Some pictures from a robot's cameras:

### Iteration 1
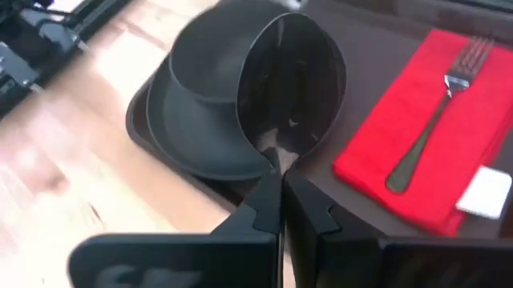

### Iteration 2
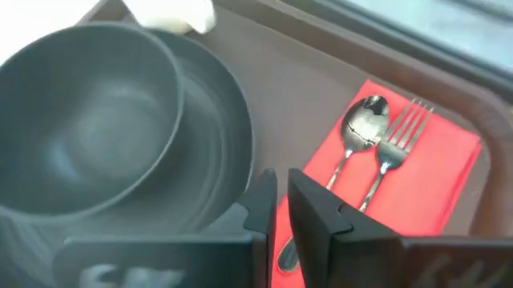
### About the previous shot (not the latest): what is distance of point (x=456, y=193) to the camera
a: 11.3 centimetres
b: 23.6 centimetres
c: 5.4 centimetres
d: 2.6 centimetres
b

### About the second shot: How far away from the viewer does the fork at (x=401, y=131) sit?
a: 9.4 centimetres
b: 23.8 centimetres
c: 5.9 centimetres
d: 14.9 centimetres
b

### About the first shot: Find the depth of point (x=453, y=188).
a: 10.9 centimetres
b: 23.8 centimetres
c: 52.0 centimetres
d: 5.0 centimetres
b

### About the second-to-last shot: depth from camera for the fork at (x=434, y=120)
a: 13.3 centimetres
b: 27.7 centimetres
b

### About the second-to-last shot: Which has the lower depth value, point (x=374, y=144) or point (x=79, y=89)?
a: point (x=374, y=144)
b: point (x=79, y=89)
a

